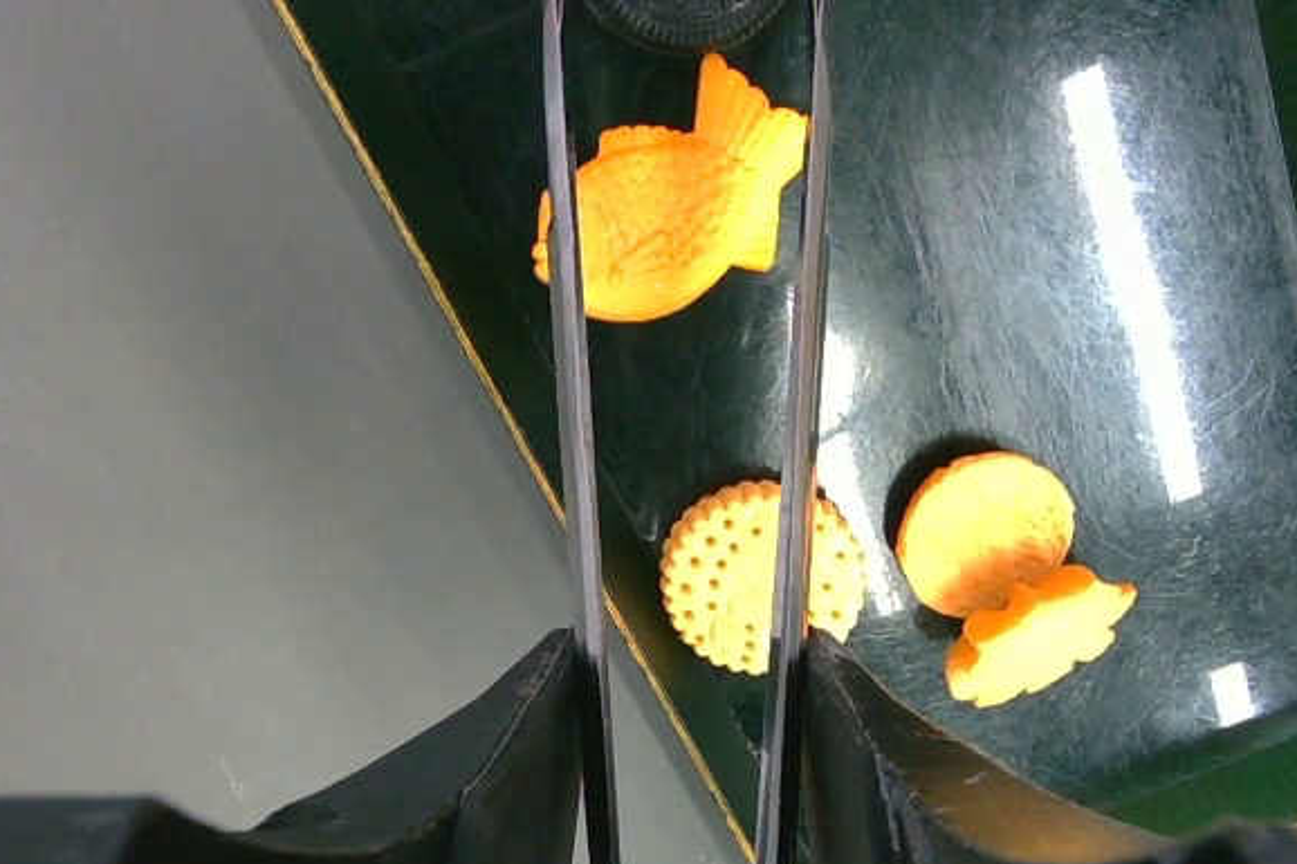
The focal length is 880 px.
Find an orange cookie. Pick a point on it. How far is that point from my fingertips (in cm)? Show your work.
Where the fingertips would meet: pixel (690, 653), depth ≈ 14.9 cm
Orange cookie: pixel (983, 528), depth ≈ 20.1 cm
Ahead = object depth - fingertip depth = 20.1 - 14.9 = 5.2 cm
Right of the fingertips ≈ 6.8 cm
Down from the fingertips ≈ -2.2 cm
Distance = sqrt(ahead^2 + right^2 + down^2) = sqrt(5.2^2 + 6.8^2 + (-2.2)^2) = 8.8 cm
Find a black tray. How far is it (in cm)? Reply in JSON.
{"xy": [970, 331], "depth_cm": 19.5}
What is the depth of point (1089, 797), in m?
0.241
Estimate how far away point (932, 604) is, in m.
0.211
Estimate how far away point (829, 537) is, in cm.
20.1
